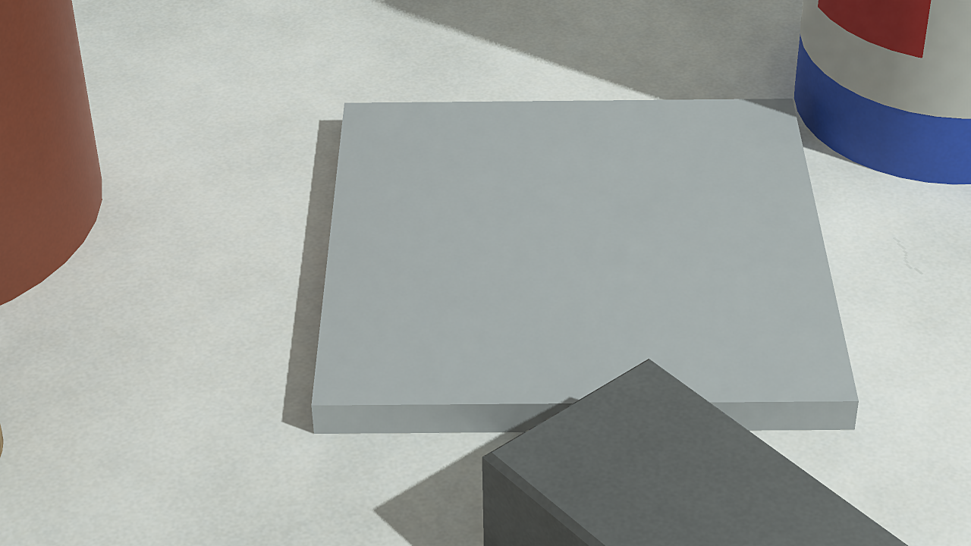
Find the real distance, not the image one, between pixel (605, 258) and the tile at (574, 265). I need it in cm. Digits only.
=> 0.6
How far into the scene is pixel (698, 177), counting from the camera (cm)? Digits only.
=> 35.6
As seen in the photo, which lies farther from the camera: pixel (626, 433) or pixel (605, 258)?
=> pixel (605, 258)
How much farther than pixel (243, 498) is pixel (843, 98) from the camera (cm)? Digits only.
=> 6.3
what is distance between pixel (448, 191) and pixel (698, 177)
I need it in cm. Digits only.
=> 4.6
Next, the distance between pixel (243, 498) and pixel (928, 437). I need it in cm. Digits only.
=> 11.0
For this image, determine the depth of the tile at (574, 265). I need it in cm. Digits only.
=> 33.7
